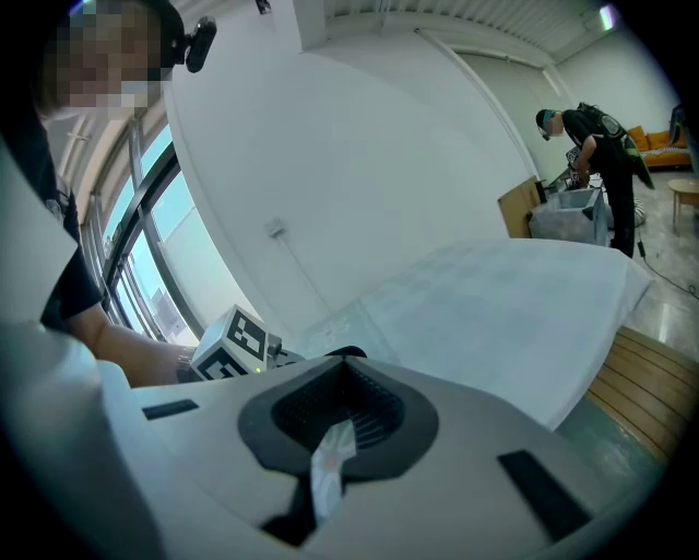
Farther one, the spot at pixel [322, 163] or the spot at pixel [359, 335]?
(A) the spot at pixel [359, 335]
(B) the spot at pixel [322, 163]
(B) the spot at pixel [322, 163]
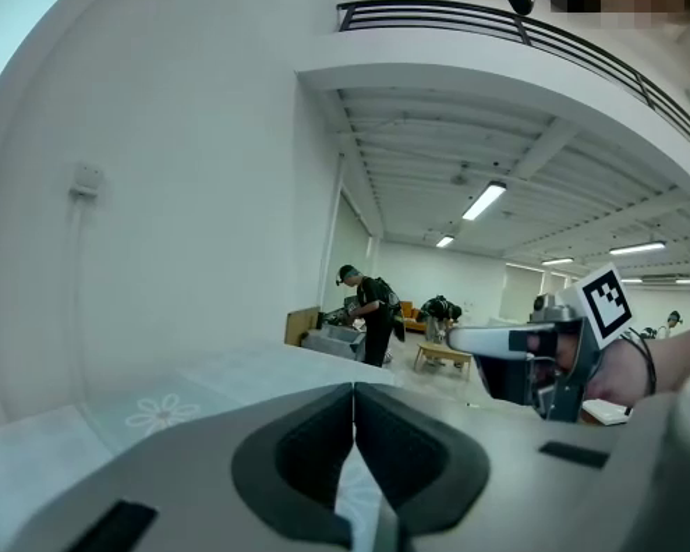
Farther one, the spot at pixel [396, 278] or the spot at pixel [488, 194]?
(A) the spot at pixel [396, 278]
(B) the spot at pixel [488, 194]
(A) the spot at pixel [396, 278]
